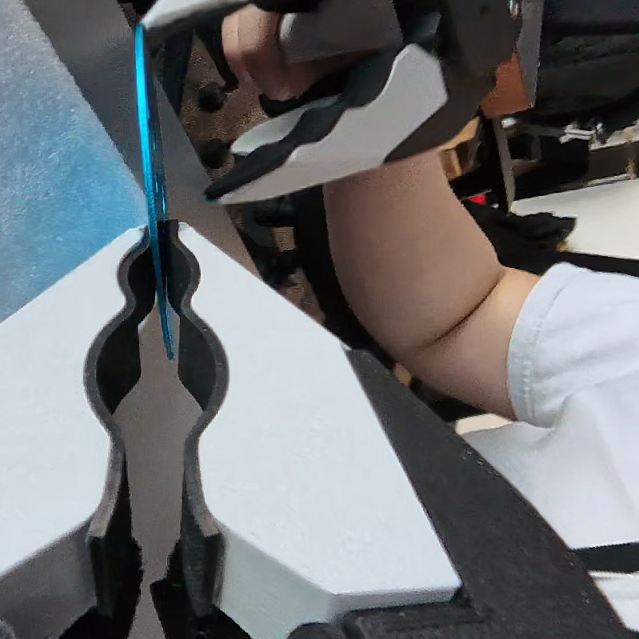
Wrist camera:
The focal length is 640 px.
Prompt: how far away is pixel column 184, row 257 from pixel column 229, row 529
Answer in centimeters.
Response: 5.9 cm

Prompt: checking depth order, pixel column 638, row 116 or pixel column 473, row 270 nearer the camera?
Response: Pixel column 473, row 270

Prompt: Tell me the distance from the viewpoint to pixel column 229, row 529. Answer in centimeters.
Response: 7.1 cm

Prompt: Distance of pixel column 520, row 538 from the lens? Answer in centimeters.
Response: 7.8 cm

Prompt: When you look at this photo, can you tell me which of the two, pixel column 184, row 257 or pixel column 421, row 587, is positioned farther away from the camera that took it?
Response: Pixel column 184, row 257

